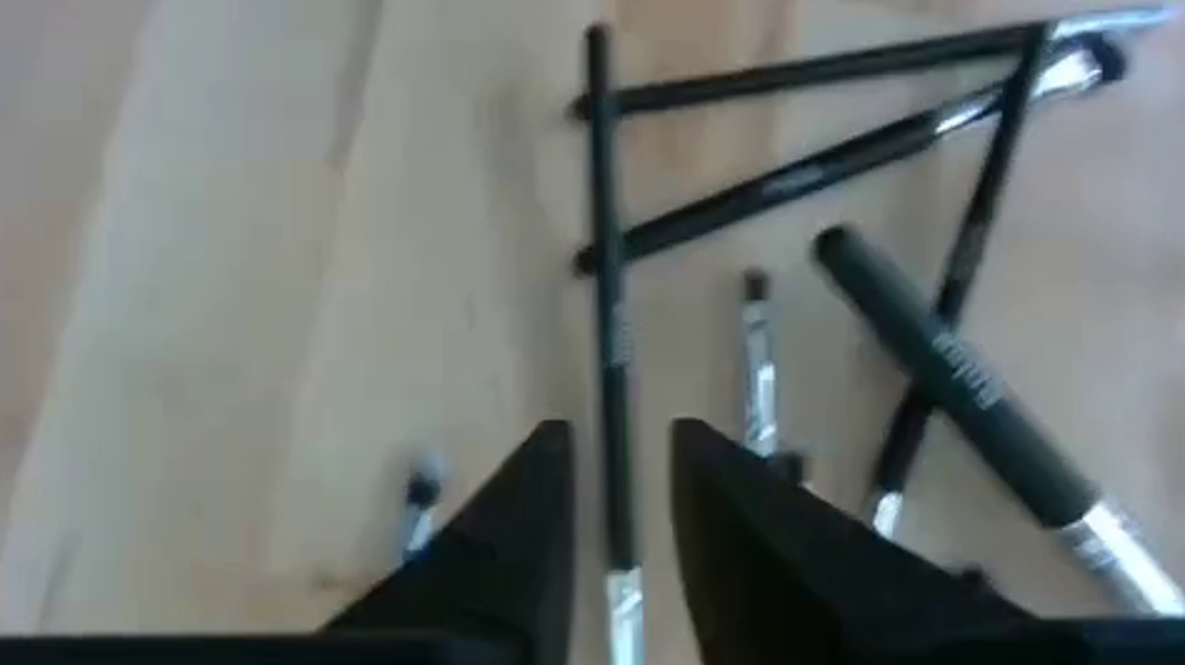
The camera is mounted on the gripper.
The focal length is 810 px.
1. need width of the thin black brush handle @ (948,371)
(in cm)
1.1cm
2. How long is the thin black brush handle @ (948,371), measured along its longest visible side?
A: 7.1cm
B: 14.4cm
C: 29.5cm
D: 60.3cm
A: 7.1cm
